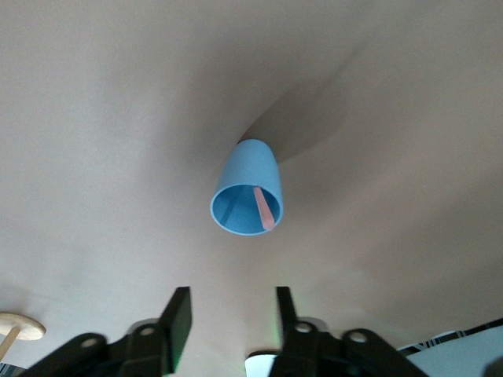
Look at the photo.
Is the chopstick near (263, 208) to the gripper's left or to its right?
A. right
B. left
A
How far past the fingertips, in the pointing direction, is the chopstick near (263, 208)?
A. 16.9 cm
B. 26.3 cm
A
